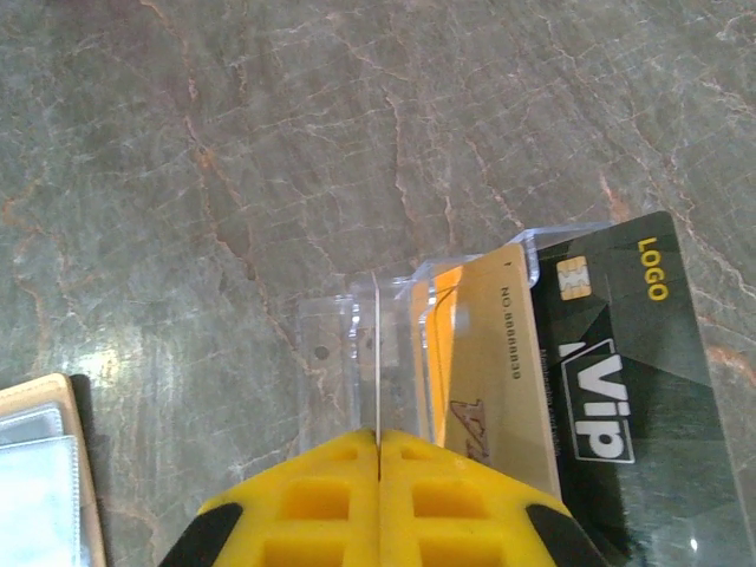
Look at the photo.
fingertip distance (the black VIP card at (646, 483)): 6.3 centimetres
